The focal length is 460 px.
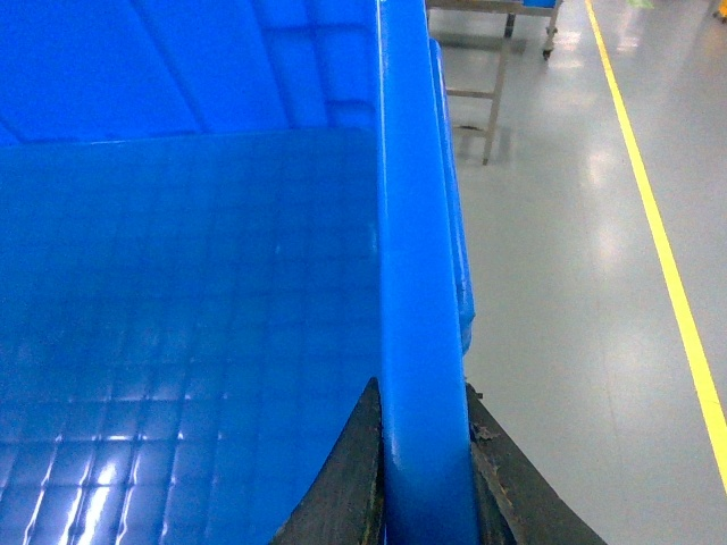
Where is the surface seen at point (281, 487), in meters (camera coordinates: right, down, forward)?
(-0.043, 0.099, 0.218)

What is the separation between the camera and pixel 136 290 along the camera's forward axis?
27.6cm

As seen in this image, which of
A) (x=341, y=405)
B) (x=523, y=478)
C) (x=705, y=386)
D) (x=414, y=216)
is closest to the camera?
(x=523, y=478)

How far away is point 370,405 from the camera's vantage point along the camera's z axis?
8.5 centimetres

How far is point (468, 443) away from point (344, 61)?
0.239 m

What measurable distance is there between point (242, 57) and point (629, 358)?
1.515 m

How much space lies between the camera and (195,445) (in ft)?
0.759

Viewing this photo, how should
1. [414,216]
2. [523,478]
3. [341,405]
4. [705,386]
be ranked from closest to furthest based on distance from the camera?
[523,478] < [414,216] < [341,405] < [705,386]

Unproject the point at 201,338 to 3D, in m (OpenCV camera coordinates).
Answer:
(-0.096, 0.033, 0.257)

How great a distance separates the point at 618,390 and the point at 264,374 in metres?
1.377

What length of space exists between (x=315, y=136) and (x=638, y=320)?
5.174ft

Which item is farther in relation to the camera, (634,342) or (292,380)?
(634,342)

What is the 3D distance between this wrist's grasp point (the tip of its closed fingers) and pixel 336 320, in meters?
0.158

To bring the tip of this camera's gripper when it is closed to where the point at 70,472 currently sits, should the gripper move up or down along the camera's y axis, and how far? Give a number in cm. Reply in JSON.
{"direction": "down", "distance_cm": 7.6}

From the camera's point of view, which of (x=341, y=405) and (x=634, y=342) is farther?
(x=634, y=342)

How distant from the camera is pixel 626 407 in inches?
51.05

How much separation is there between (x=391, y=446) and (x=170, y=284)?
23.4 cm

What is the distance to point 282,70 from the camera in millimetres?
270

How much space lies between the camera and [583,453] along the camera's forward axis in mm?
1177

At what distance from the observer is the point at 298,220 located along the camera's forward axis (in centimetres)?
28.5

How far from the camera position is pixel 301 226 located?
283 millimetres

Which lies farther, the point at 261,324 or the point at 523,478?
the point at 261,324

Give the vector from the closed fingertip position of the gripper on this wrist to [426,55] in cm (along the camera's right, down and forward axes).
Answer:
(0.6, -8.6, 2.6)

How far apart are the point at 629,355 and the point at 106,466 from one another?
5.065 feet

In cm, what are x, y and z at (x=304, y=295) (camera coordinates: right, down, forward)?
(-3.9, 0.9, 26.4)

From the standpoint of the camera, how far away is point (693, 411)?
1.280m

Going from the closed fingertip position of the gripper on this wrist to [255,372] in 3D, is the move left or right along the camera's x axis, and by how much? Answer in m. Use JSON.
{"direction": "left", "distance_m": 0.072}
